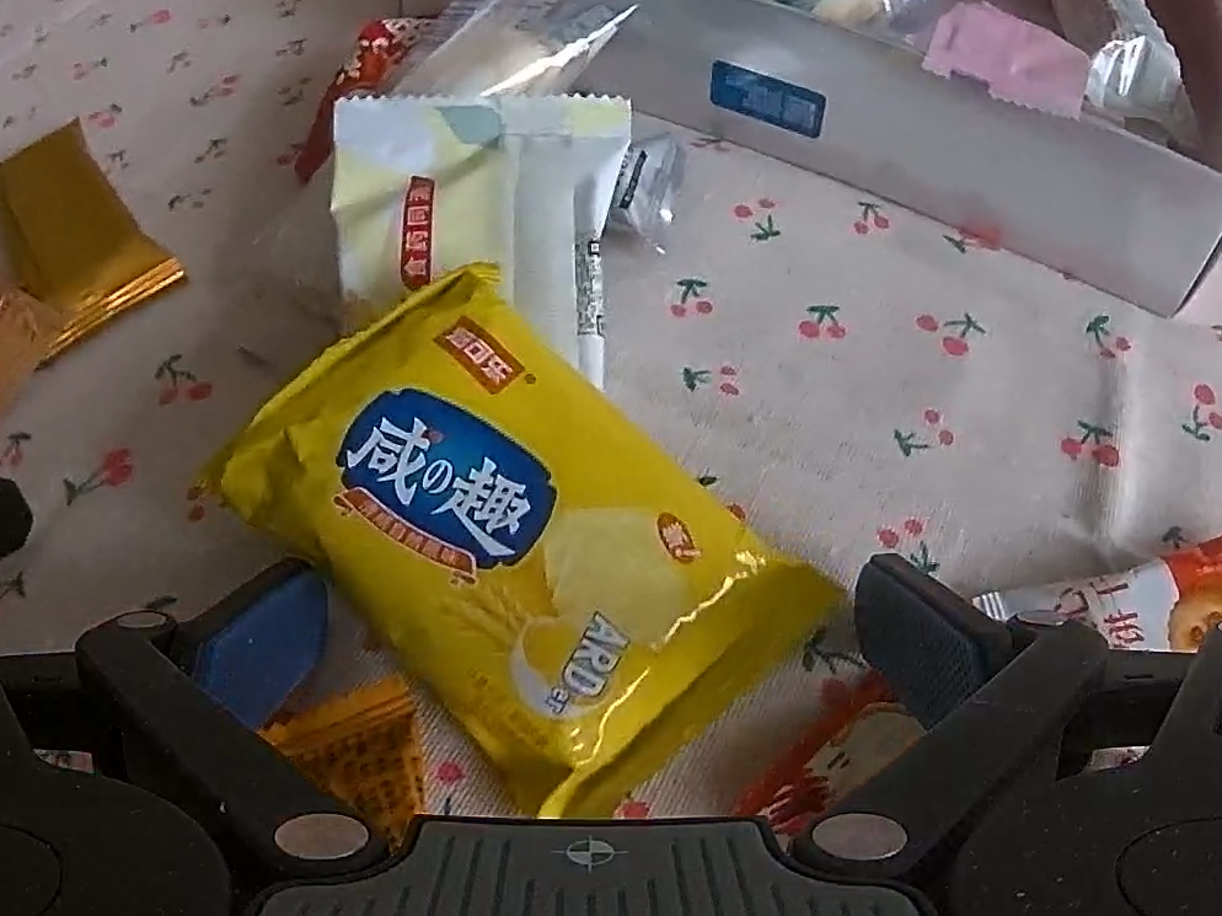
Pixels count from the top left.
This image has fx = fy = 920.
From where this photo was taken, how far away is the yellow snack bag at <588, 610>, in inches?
About 5.1 in.

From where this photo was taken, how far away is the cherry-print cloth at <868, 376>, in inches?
About 7.6 in.

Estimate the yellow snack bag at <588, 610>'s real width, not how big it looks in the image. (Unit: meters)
About 0.052 m.

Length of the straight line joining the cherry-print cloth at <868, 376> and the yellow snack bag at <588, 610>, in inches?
About 3.6 in.

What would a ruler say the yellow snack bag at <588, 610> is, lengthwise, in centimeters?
About 8.5 cm.

